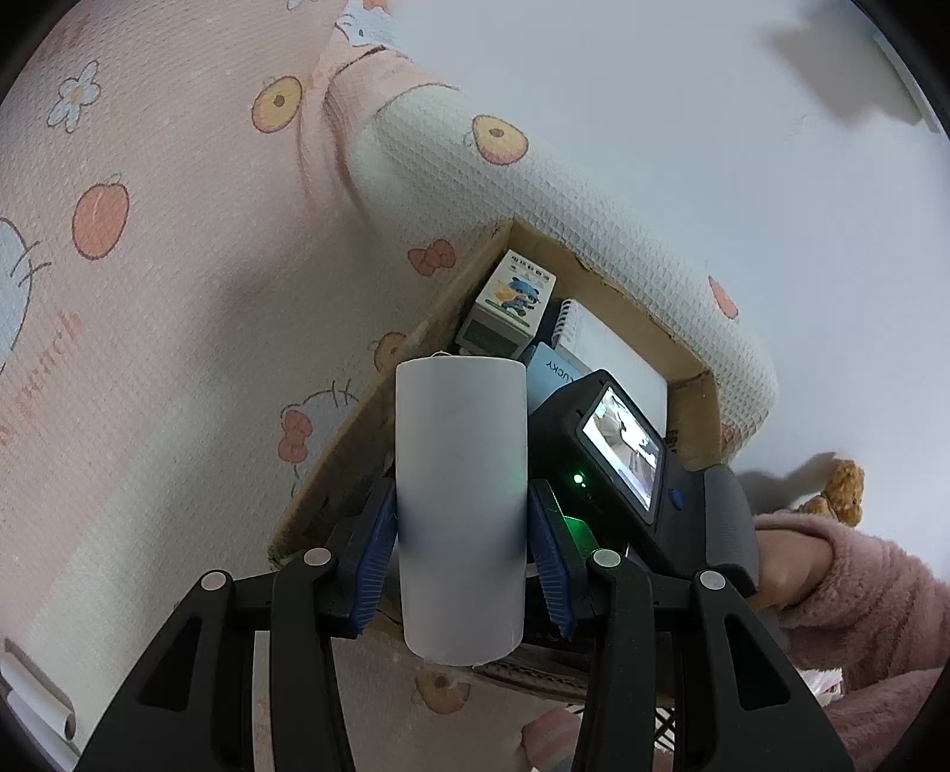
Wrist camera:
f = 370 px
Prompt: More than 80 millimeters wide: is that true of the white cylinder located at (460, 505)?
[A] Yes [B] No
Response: [B] No

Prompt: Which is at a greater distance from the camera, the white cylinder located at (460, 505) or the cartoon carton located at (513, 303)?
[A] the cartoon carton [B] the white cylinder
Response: [A] the cartoon carton

